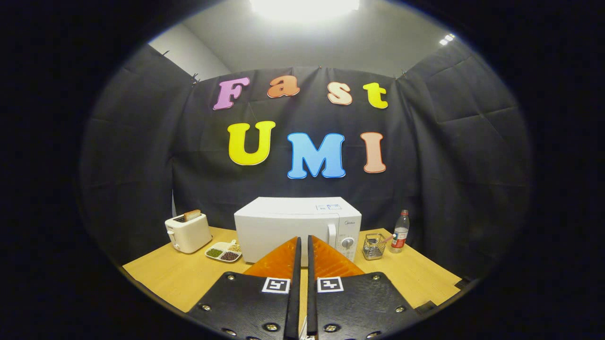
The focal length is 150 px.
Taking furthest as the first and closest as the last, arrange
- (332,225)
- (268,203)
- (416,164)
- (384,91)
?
1. (384,91)
2. (416,164)
3. (268,203)
4. (332,225)

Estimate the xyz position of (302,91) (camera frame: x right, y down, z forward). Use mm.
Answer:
(-31, -653, 894)

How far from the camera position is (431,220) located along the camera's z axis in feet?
1.976

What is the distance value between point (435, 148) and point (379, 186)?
17.42 inches

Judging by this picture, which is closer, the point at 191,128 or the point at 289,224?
the point at 289,224

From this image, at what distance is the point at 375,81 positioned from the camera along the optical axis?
3.010 feet

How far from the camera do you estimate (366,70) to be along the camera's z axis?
1.036m

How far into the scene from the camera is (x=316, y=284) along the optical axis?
0.213 feet

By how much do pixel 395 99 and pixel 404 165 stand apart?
0.586 meters

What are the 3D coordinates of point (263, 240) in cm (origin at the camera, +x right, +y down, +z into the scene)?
(-13.7, 22.9, 43.3)

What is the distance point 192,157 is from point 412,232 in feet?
5.019

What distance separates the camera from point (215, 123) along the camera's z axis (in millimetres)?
848

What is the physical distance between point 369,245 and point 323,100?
3.149ft

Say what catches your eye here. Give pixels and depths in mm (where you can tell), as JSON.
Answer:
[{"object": "wooden table", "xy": [175, 278]}, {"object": "red label", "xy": [399, 242], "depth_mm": 476}, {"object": "white toaster", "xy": [187, 231], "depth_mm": 444}, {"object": "small wire basket", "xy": [374, 246]}, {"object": "white microwave", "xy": [293, 229], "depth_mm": 428}, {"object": "vertical handle", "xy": [332, 235], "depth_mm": 412}]

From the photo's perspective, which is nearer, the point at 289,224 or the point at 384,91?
the point at 289,224

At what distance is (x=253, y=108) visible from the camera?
0.881 meters

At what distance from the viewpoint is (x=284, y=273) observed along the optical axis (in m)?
0.080

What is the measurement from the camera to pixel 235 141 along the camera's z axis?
33.93 inches
